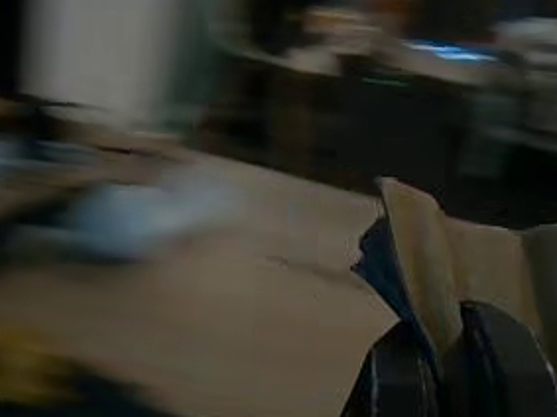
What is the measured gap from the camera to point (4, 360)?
1.221 ft

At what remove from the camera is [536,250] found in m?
0.124

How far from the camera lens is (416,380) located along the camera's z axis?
0.080m

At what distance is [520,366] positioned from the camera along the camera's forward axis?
0.073m

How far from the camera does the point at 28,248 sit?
504 mm

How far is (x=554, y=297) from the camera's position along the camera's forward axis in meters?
0.119

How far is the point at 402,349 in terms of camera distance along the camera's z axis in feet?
0.278

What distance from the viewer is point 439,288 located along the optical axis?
104 millimetres
